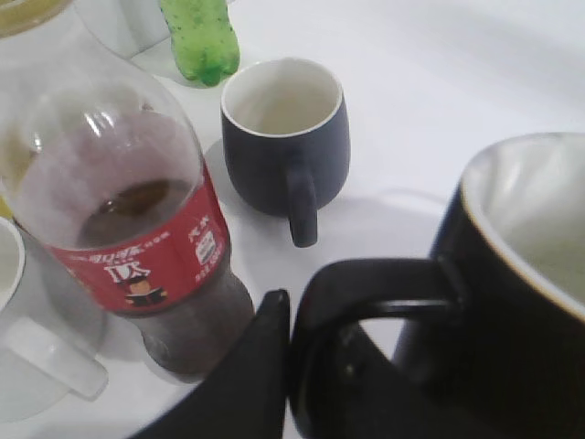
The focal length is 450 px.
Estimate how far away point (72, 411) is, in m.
0.257
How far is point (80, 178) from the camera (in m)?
0.132
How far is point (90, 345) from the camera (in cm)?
26.8
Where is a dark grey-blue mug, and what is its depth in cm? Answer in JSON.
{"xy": [288, 137], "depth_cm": 25.7}
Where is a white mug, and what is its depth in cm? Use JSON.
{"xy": [37, 347], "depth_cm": 20.8}
